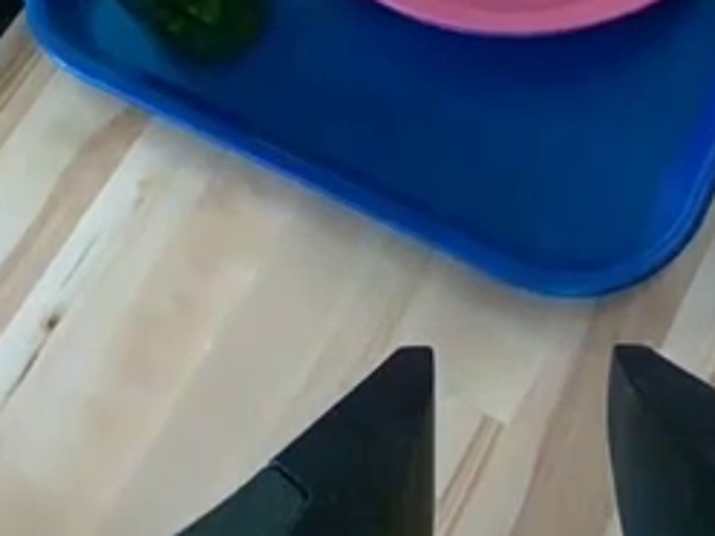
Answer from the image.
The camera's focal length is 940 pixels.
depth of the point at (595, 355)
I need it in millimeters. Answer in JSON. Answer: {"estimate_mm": 412}
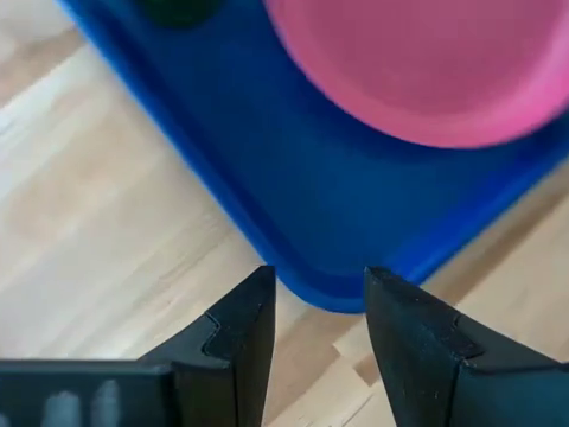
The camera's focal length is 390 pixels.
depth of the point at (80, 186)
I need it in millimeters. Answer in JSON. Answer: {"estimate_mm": 256}
